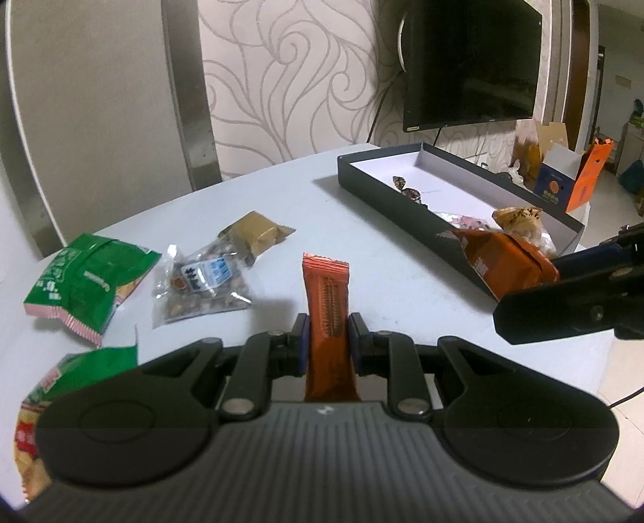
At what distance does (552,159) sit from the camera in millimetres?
1065

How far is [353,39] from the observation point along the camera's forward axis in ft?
1.859

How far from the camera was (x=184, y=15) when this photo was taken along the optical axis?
0.323 meters

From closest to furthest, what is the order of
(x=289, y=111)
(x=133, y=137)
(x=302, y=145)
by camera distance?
(x=133, y=137)
(x=289, y=111)
(x=302, y=145)

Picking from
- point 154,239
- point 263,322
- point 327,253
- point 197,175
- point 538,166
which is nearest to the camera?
point 263,322

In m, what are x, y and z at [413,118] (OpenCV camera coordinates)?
(0.219, -0.323, 0.681)

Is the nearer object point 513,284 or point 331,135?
point 513,284

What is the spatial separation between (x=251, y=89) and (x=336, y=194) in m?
0.309

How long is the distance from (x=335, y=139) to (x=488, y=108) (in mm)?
597

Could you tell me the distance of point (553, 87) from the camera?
120.1 cm

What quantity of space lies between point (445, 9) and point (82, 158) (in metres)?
0.865

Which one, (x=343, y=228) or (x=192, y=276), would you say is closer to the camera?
(x=192, y=276)

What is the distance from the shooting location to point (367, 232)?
330mm

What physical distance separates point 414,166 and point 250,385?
1.574 ft

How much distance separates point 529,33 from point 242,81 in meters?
1.165

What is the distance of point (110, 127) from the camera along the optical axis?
36.2cm

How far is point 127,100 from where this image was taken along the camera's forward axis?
1.175 feet

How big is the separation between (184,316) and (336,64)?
0.605 metres

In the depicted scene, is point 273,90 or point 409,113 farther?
point 409,113

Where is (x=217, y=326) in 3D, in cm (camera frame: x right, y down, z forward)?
(-9.0, 6.5, 23.0)

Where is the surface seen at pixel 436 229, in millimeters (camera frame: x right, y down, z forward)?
(109, -18, 282)

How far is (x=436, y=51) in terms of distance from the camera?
60.2cm

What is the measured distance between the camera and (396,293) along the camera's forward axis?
0.255m
